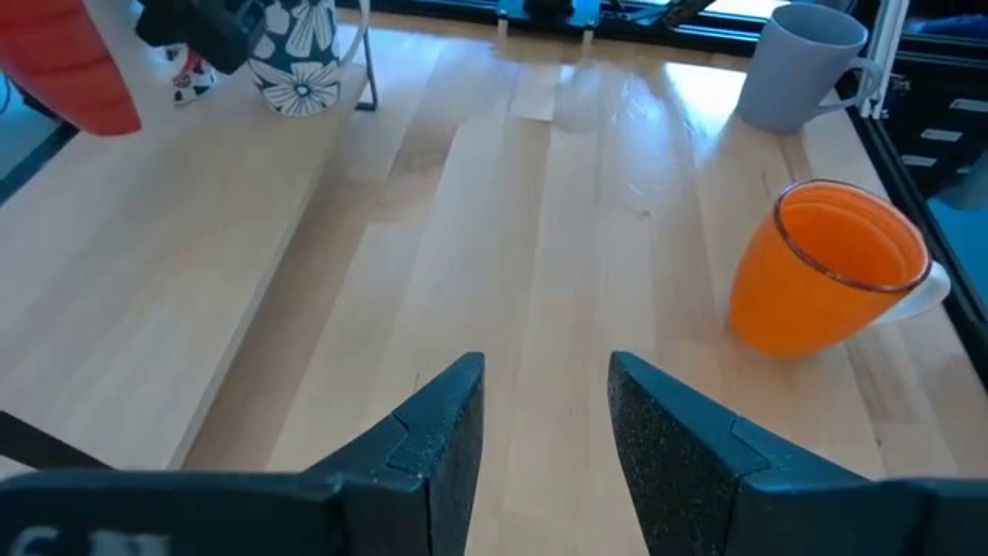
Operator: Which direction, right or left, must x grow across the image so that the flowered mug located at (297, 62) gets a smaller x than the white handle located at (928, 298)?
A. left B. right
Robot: B.
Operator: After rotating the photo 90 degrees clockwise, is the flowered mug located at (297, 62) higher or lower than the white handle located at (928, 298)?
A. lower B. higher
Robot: B.
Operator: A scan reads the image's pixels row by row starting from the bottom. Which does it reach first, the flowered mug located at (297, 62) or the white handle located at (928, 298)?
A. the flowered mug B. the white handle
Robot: B.
